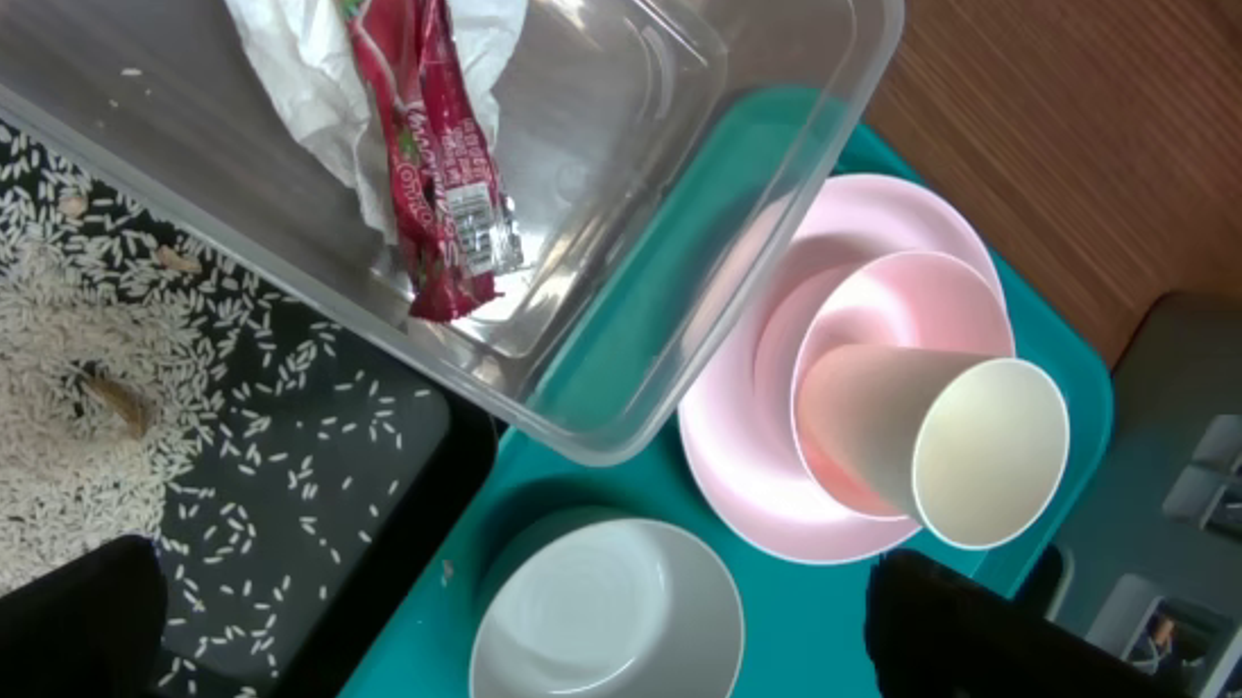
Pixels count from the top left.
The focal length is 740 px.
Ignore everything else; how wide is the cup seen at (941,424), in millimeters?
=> 65 millimeters
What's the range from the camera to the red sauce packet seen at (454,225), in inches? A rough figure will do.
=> 11 inches
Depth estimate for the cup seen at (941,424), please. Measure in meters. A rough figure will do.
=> 0.27 meters
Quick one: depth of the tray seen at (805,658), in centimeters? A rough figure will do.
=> 39 centimeters
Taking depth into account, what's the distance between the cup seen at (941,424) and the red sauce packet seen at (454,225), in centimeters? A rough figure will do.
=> 20 centimeters
